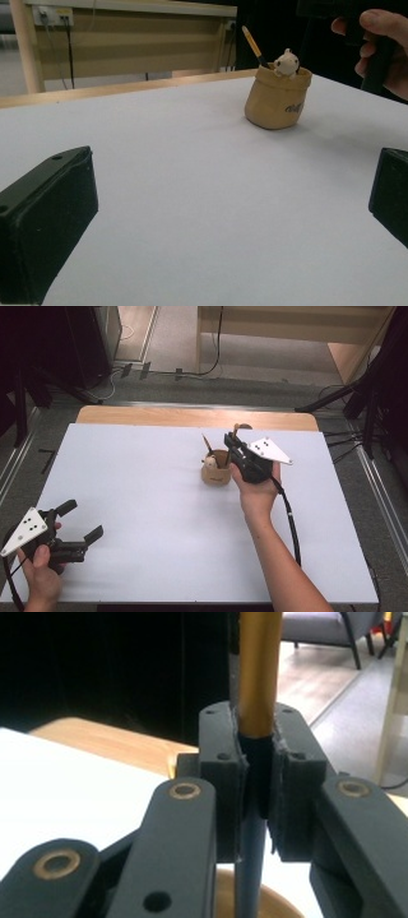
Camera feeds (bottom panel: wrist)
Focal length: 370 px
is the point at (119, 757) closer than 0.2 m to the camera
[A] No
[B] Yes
A

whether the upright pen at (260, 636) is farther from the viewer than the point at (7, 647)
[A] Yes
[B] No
B

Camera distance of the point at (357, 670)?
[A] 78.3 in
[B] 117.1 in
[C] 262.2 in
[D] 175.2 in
B

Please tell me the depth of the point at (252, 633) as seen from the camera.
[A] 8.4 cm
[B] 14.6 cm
A

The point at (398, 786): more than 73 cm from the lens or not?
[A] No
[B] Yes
B

